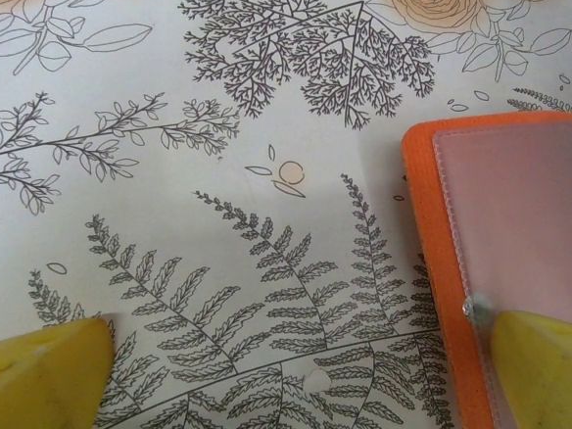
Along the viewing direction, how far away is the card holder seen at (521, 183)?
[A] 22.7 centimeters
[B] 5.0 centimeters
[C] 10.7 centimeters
C
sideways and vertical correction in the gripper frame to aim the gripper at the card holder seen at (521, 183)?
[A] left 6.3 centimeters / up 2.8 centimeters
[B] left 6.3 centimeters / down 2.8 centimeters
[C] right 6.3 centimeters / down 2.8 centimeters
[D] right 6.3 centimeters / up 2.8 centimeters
D
